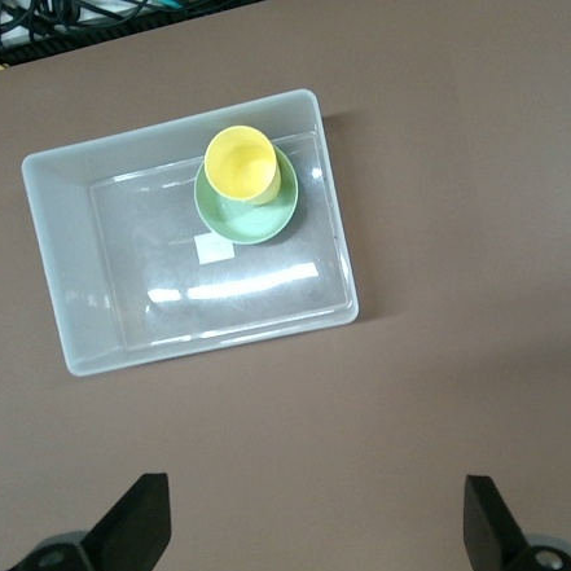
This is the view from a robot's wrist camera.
> how much left or right till im lined up with the cup
Give it in m. A rough figure will do.
0.10 left
> How far forward of the tool tip is the cup, along the tool axis in m? A rough figure will do.
0.38
